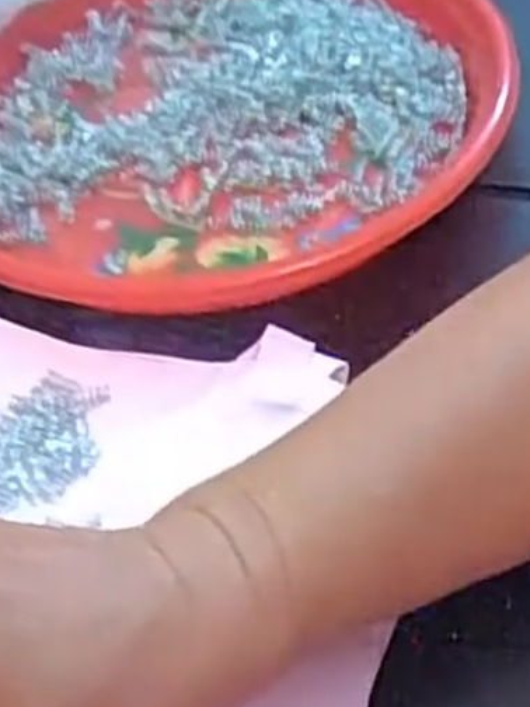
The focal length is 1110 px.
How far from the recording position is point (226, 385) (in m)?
0.367

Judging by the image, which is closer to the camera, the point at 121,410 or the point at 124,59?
the point at 121,410

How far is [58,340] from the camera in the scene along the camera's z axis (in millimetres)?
396

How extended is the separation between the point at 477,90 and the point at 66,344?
0.628ft

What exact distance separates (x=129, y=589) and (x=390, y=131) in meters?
0.263

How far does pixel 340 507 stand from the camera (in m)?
0.259

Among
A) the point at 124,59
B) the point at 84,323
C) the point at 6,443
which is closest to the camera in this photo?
the point at 6,443

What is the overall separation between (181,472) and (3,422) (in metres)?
0.068

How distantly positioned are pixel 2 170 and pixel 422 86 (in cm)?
17.2

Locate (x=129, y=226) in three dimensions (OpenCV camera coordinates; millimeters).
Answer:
(-51, -47, 427)

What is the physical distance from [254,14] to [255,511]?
30.0 centimetres

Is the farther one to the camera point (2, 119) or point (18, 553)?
point (2, 119)

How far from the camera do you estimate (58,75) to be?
0.500m

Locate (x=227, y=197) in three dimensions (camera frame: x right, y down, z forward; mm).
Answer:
(-14, -59, 427)

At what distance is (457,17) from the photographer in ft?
1.505

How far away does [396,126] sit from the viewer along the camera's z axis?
1.445 ft

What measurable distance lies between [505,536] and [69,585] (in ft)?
0.367

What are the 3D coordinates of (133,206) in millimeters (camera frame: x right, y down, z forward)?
(-50, -56, 436)

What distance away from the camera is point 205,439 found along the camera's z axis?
349 millimetres

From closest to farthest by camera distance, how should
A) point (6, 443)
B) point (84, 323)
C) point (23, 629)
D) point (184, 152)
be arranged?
1. point (23, 629)
2. point (6, 443)
3. point (84, 323)
4. point (184, 152)

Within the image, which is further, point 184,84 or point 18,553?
point 184,84

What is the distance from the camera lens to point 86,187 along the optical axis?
0.442 metres

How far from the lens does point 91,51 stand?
1.666 feet
